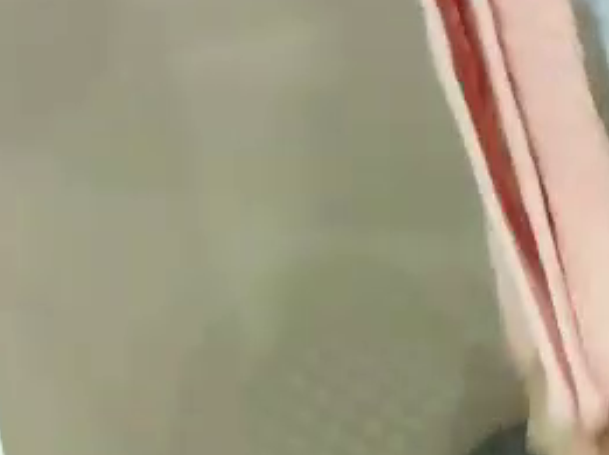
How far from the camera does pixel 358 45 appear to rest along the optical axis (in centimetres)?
72.5

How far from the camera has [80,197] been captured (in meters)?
0.68

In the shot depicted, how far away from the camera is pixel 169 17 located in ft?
2.34

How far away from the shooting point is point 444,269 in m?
0.70

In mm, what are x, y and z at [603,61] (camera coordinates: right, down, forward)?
(275, -158, 744)

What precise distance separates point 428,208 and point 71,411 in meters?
0.34

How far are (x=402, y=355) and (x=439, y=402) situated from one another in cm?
5.0

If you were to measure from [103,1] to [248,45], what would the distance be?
134mm

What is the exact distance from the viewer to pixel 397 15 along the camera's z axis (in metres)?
0.73

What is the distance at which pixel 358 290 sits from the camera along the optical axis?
0.69 meters

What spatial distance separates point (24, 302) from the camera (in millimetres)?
665

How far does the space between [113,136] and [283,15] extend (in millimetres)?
180

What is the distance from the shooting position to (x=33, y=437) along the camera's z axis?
0.65 metres

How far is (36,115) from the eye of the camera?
689 millimetres

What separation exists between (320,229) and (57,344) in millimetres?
236

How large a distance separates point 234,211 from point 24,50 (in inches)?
9.18

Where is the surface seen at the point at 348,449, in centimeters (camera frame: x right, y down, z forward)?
(3.5, 18.1, 67.2)

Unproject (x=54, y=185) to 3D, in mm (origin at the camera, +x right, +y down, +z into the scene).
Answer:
(-208, -36, 682)
